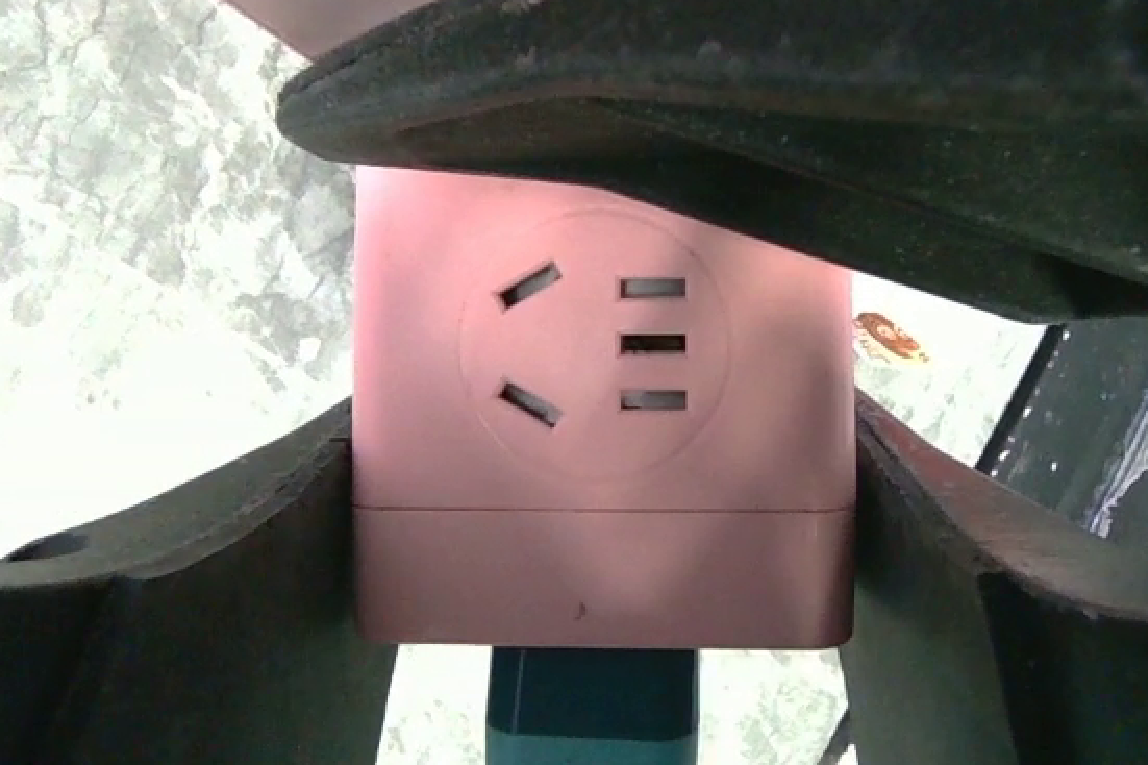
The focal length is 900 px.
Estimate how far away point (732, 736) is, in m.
0.347
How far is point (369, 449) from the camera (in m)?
0.106
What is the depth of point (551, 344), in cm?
10.6
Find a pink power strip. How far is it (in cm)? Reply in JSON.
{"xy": [609, 434], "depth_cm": 10.6}
